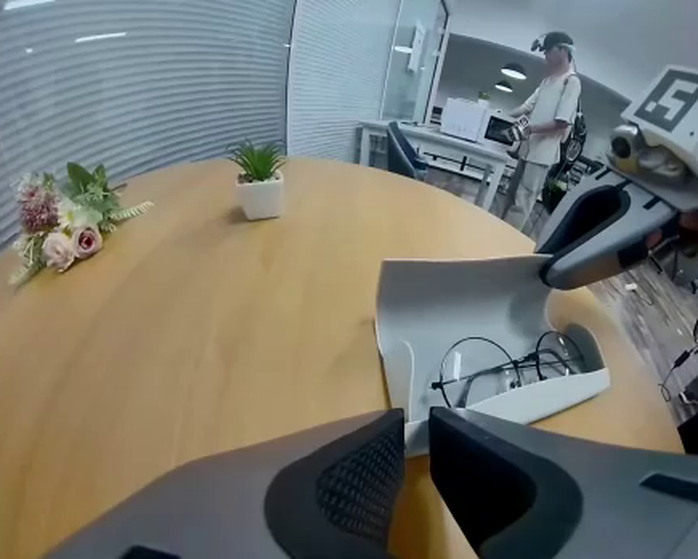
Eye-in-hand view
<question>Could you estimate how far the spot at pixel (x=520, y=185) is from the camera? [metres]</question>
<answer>1.39</answer>
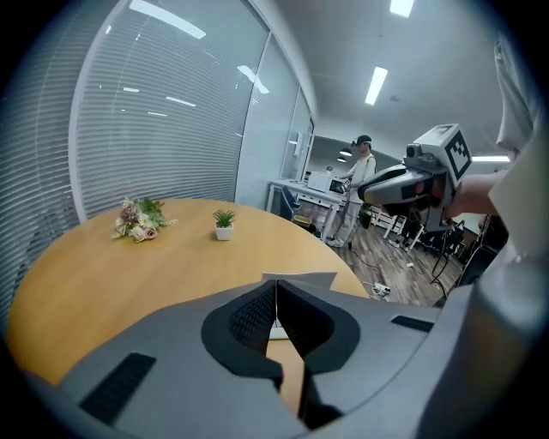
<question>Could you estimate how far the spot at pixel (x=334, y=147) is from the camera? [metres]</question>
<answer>3.76</answer>
